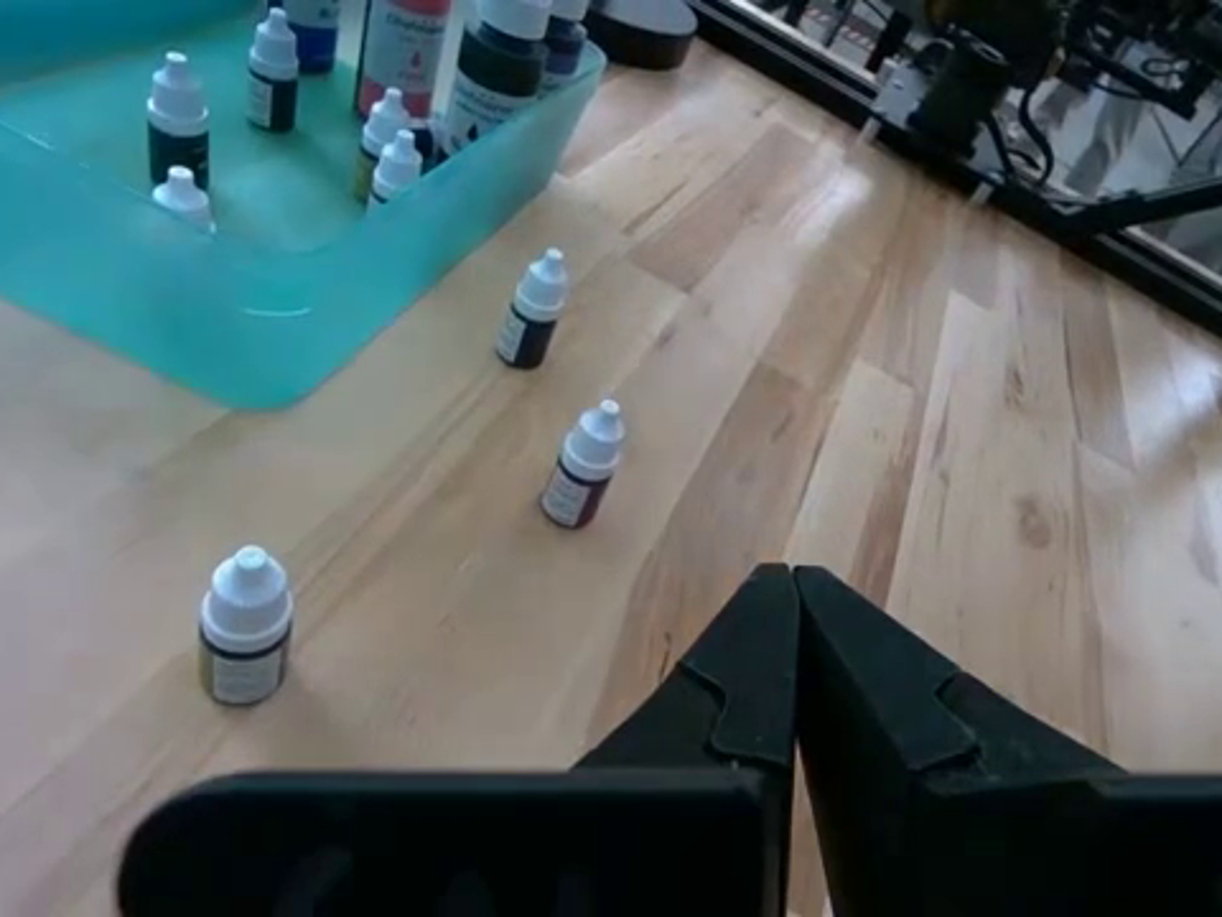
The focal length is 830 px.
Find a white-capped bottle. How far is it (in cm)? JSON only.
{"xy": [543, 289], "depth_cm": 30.3}
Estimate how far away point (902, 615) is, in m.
0.318
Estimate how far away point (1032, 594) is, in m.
0.359
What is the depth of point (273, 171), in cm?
34.8
